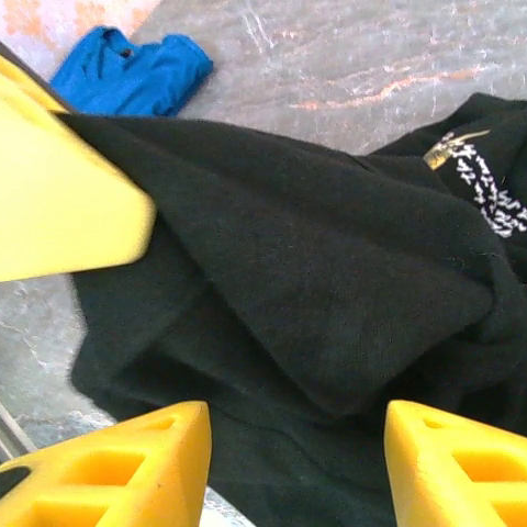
Operator: What's the spacing between the jaw tips and the black cloth seen at column 281, row 290, in cm? No need to be exact.
Robot: approx 3 cm
